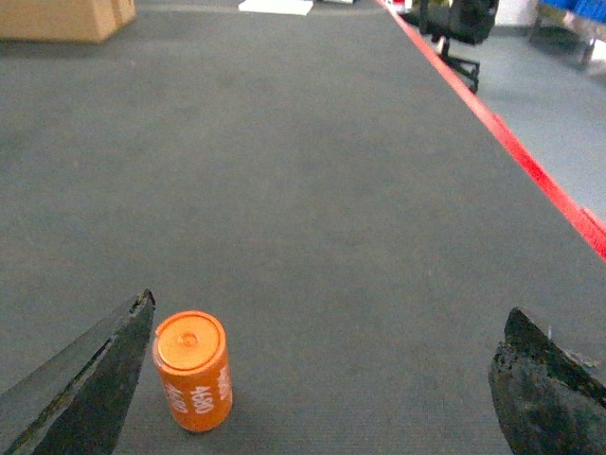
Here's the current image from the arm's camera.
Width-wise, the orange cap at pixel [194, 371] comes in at 1.7 inches.
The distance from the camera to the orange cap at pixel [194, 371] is 9.7 inches.
